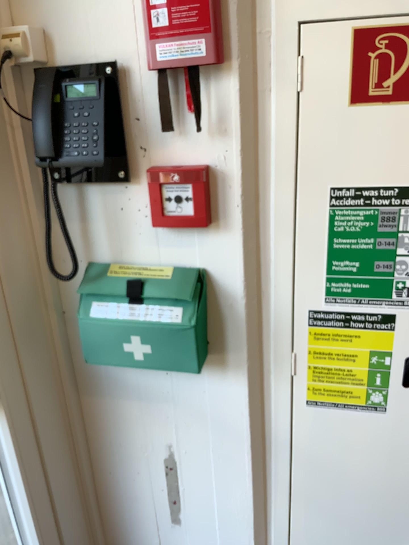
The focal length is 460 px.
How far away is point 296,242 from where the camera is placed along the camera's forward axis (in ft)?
3.51

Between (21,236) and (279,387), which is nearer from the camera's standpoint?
(21,236)

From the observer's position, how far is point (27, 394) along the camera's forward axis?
1153 millimetres

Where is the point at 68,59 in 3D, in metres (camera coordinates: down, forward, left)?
(-0.45, 1.00, 0.29)

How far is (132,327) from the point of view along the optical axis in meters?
1.09

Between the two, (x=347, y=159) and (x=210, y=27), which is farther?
(x=347, y=159)

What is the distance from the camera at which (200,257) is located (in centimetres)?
110

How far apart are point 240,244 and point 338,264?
0.23 metres

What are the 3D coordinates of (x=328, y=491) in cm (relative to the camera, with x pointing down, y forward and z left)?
(64, 131, -35)

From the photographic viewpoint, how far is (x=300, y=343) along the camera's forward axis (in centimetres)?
116

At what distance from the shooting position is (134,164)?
1051 millimetres

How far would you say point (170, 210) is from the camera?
1039 millimetres

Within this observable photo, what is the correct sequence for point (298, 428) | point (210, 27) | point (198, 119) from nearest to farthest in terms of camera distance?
1. point (210, 27)
2. point (198, 119)
3. point (298, 428)

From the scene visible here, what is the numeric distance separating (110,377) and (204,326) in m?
0.33

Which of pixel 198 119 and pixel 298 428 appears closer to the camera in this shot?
pixel 198 119

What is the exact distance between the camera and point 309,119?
971 mm

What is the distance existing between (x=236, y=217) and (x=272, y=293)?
223 mm

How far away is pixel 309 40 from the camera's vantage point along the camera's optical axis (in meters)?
0.92

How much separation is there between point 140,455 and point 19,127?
3.18ft

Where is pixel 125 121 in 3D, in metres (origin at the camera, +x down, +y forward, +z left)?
(-0.32, 1.03, 0.17)

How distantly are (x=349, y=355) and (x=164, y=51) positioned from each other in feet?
2.68

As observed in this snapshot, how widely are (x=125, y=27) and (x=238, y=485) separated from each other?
1217 mm

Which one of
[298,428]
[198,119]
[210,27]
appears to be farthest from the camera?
[298,428]
